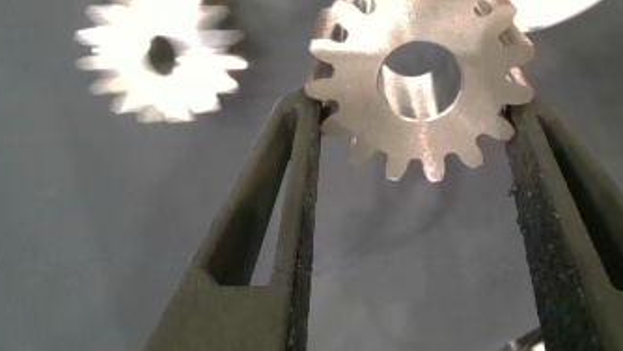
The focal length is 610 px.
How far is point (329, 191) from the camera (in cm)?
26.6
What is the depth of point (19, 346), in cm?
27.7
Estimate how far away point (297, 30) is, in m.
0.237
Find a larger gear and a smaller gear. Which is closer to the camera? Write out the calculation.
Larger gear: pixel (426, 109), depth ≈ 11.9 cm
Smaller gear: pixel (157, 40), depth ≈ 20.7 cm
Comparison: 11.9 < 20.7
Answer: larger gear
